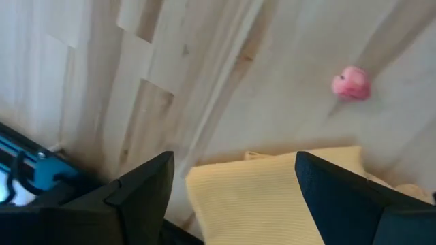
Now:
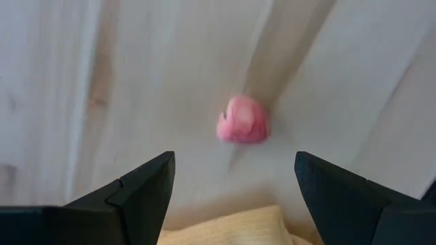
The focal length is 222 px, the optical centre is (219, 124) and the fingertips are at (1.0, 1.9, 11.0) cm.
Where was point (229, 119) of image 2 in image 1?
[346, 80]
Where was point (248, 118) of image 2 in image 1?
[359, 81]
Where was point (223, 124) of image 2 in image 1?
[340, 83]
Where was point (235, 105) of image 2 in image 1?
[352, 72]
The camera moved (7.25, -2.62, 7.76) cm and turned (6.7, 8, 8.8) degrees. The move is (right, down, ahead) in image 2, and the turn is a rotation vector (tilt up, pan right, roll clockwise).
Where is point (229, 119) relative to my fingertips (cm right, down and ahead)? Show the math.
In image 1: (346, 80)
Lens distortion: small
Corrected for the turn = (346, 80) rotated by (-6.7, -8, -8.8) degrees = (300, 93)
Shift in x = 300 − 229 = 71 px
Pixels from centre = 300 − 219 = 81 px
Depth = (focal length × move right − pixels from centre × move ahead) / shift = (222 × 7.25 − 81 × 7.76) / 71 = (1609.5 − 628.56) / 71 = 980.94 / 71 = 13.8 cm
Right of the camera = (x − centre x) × depth / focal length = (229 − 219) × 13.8 / 222 = 0.6 cm
Down from the camera = (y − centre y) × depth / focal length = (119 − 124) × 13.8 / 222 = -0.3 cm
Offset = (right, down, depth) − fingertips = (0.6, -0.3, 13.8) − (1.0, 1.9, 11.0) = (-0.4, -2.2, 2.8) cm
Between the fingers? no
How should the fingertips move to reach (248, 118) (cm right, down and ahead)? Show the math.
In image 1: (359, 81)
Lens distortion: small
Corrected for the turn = (359, 81) rotated by (-6.7, -8, -8.8) degrees = (311, 93)
Shift in x = 311 − 248 = 63 px
Pixels from centre = 311 − 219 = 92 px
Depth = (focal length × move right − pixels from centre × move ahead) / shift = (222 × 7.25 − 92 × 7.76) / 63 = (1609.5 − 713.92) / 63 = 895.58 / 63 = 14.2 cm
Right of the camera = (x − centre x) × depth / focal length = (248 − 219) × 14.2 / 222 = 1.9 cm
Down from the camera = (y − centre y) × depth / focal length = (118 − 124) × 14.2 / 222 = -0.4 cm
Offset = (right, down, depth) − fingertips = (1.9, -0.4, 14.2) − (1.0, 1.9, 11.0) = (0.9, -2.3, 3.2) cm
Between the fingers? no
